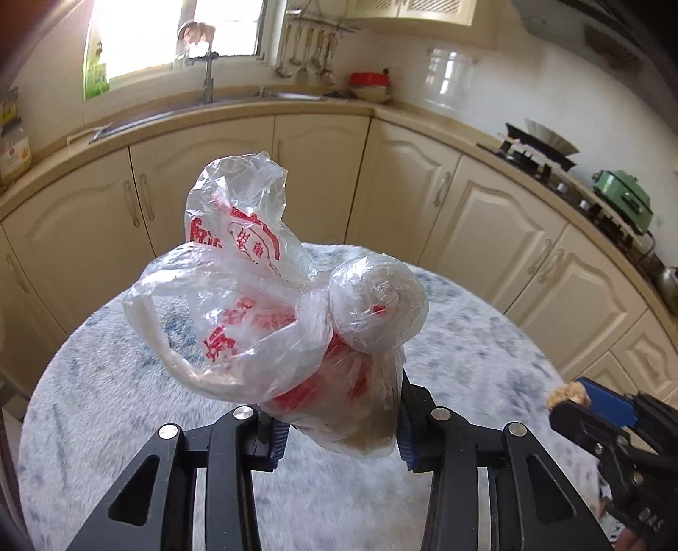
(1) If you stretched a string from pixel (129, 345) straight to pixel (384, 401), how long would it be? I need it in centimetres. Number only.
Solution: 19
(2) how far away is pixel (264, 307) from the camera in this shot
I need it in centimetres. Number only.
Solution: 8
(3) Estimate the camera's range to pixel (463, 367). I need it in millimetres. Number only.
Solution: 192
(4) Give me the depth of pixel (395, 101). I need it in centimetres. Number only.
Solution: 119
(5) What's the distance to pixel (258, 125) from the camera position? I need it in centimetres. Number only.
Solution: 59
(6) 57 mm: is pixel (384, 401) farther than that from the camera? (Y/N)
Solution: Y
